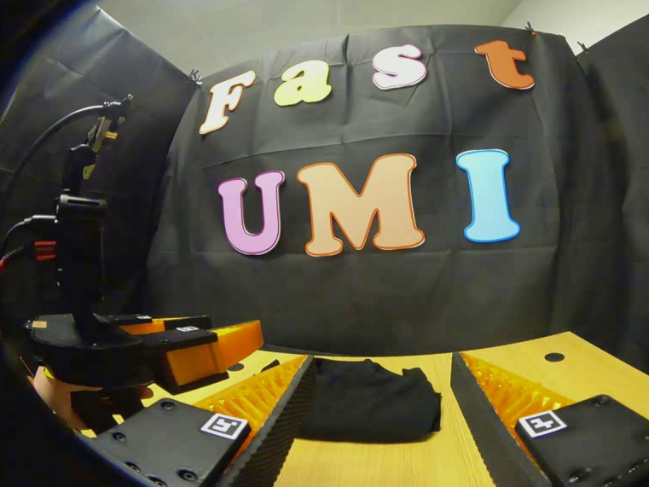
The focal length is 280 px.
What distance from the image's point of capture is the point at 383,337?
0.712 m

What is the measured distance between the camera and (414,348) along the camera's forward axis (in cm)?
68.1

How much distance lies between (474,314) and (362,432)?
0.467m

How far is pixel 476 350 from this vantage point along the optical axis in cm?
60.4

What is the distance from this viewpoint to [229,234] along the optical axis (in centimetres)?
91.4

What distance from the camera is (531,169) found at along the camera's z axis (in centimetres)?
58.9

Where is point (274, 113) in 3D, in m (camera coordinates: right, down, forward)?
(-0.196, -0.511, 0.882)

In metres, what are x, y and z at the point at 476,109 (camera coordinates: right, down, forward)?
(0.419, -0.458, 0.649)

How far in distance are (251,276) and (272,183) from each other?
0.332 m

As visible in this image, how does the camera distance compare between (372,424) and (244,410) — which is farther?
(372,424)

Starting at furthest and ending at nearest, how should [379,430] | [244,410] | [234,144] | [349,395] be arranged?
[234,144] → [349,395] → [379,430] → [244,410]

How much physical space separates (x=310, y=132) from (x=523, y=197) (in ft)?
2.182

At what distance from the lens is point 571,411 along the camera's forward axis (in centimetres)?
4.6

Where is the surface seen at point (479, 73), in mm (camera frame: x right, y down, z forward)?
(454, -634, 642)

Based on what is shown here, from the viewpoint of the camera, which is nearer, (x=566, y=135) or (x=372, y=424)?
(x=372, y=424)

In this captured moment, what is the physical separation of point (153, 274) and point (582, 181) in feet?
5.260

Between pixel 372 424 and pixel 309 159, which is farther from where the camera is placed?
pixel 309 159

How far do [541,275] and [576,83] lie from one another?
796 mm

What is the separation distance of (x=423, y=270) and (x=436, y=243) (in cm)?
8.7

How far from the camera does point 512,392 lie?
7.7cm

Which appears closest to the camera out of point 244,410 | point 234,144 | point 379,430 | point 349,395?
point 244,410

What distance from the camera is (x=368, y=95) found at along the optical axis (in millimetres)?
767

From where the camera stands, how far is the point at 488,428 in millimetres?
66
